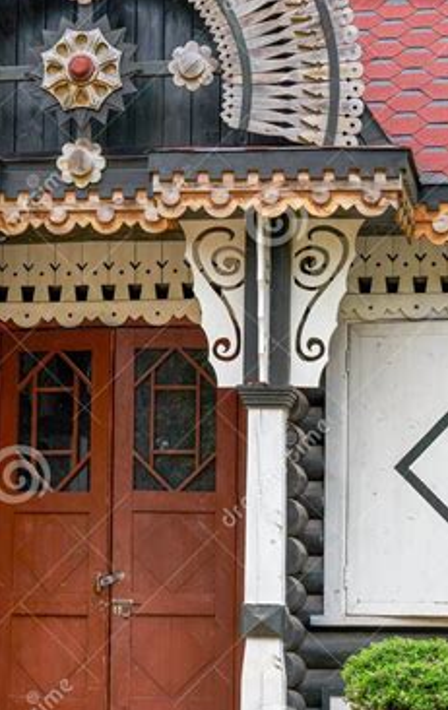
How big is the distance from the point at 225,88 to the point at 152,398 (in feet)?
6.22

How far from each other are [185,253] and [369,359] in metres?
1.22

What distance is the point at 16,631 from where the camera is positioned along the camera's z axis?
1098 centimetres

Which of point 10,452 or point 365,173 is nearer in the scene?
point 365,173

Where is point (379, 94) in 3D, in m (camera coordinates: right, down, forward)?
(0.87, -1.47, 11.13)

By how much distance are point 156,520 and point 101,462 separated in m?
0.44

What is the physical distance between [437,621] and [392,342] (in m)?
1.52

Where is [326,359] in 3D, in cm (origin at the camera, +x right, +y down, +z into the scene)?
(52, 2, 992)

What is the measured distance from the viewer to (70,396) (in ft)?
36.2

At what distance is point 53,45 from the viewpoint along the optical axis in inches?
405

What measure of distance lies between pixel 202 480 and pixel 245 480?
0.45m

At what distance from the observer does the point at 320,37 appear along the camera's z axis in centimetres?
987

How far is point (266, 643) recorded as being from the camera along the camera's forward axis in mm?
9445

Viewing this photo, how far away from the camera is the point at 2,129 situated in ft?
34.6

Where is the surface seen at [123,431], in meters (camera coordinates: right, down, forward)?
(-0.56, 0.43, 10.91)

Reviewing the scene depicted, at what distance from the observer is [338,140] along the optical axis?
9794mm

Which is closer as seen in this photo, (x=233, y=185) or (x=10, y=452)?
(x=233, y=185)

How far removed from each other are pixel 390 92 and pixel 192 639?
128 inches

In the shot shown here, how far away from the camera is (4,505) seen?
1105 centimetres

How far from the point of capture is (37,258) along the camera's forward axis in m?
10.9
